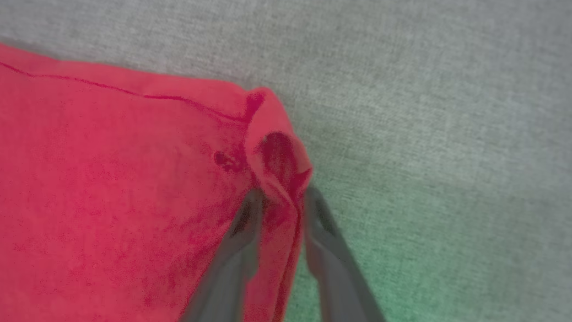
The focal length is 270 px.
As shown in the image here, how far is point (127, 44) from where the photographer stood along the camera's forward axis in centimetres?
9.8

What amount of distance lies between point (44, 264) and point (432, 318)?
0.140 meters

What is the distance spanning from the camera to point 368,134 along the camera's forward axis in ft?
0.332

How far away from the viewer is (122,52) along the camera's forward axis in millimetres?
98

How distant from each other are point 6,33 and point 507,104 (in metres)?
0.198

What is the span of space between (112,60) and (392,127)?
10.8 centimetres

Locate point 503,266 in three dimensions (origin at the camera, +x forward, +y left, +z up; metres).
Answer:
(0.103, -0.082, -0.040)

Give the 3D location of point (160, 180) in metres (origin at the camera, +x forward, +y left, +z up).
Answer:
(0.092, 0.043, -0.007)

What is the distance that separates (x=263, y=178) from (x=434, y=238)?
0.220 feet

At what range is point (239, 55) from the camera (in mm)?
100

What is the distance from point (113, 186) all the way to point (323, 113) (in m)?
0.078

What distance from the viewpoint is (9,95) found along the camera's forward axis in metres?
0.090

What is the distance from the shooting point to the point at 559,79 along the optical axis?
0.350 ft

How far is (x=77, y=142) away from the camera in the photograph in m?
0.091

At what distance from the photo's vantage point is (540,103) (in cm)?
10.6

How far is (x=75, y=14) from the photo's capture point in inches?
3.83

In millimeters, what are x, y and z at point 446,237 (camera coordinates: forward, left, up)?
(102, -59, -28)

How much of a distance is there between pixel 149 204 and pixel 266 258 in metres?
0.044
